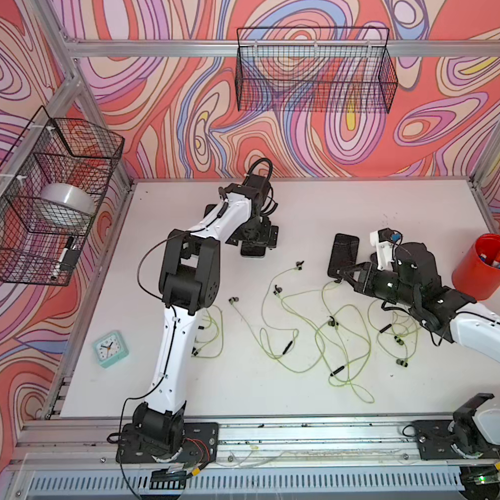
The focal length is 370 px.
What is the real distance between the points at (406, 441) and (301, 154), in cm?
82.1
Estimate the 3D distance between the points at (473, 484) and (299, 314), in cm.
48.2
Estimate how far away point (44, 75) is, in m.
0.85
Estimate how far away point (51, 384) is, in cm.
87.2
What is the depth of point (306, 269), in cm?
100.6
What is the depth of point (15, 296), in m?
0.77
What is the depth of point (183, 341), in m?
0.64
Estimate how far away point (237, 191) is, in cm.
80.7
